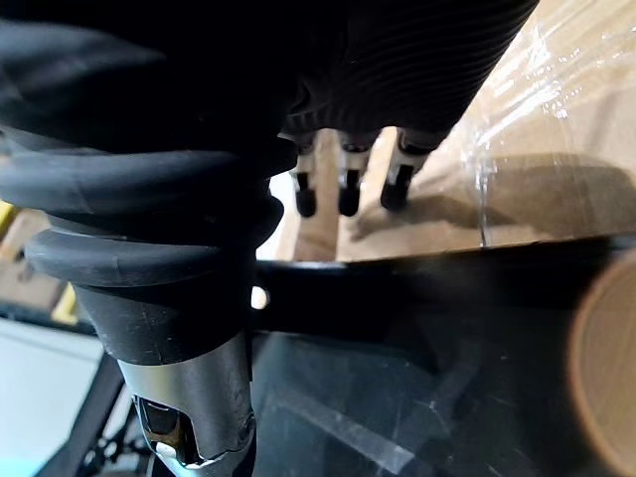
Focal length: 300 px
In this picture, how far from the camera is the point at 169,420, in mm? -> approx. 78 mm
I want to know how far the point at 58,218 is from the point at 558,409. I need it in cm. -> approx. 13.3 cm
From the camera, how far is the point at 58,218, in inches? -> approx. 2.1 in
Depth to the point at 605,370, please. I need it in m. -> approx. 0.074 m
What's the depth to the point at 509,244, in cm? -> approx. 13.1 cm
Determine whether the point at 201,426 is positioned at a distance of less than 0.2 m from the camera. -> yes
